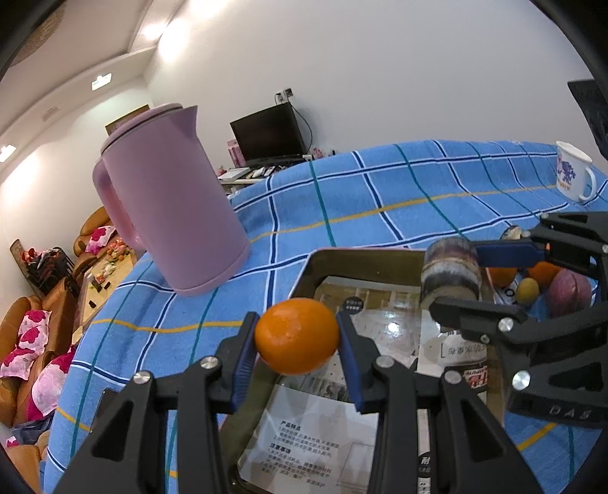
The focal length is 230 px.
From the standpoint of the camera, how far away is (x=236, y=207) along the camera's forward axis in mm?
387

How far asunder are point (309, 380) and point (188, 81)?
318.3 centimetres

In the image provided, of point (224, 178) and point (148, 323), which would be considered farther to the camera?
point (224, 178)

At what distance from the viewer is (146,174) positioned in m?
0.19

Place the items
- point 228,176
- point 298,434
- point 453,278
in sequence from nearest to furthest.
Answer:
point 453,278 → point 298,434 → point 228,176

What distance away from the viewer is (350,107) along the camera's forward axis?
4.174 feet

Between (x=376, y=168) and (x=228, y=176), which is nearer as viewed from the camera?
(x=376, y=168)

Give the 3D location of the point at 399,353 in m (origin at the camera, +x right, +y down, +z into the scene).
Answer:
(0.076, 0.070, 0.152)

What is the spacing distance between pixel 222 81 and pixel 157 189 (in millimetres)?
2348

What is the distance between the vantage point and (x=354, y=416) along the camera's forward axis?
125mm

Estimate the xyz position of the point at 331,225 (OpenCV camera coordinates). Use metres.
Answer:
(0.046, -0.046, 0.312)

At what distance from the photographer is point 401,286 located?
0.646 ft

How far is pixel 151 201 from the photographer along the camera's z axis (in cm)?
21.0

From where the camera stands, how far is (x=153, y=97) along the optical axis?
2663 mm

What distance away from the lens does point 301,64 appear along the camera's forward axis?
3.988ft

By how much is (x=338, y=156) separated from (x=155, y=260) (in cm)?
32.6

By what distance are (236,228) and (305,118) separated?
162.6 cm

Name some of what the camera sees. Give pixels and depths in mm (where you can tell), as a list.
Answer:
- orange (296, 335): 91 mm
- metal tray (365, 255): 190 mm
- small yellow fruit (528, 292)
- striped brown-and-cream cut chunk (449, 273): 103 mm
- blue checked tablecloth (380, 198): 308 mm
- white mug (573, 172)
